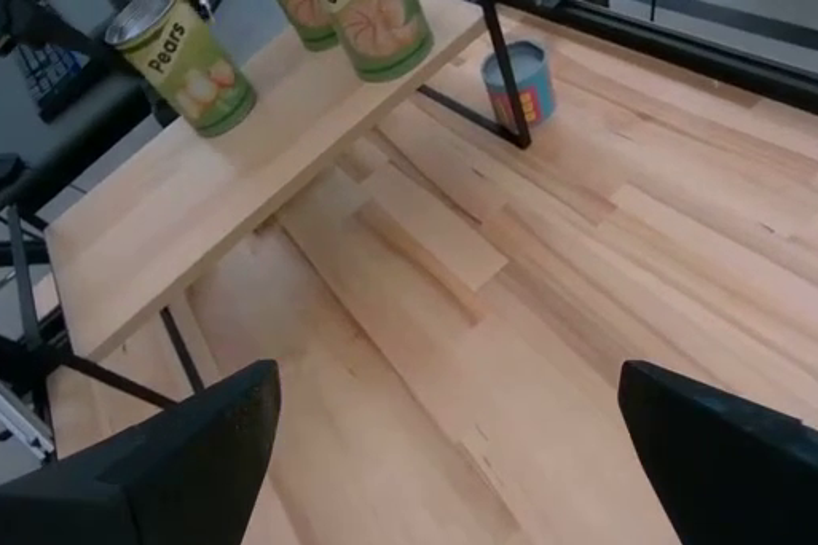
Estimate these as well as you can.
Estimate the straight-line distance from the gripper tips to the green can at (160, 34).
38.4 centimeters.
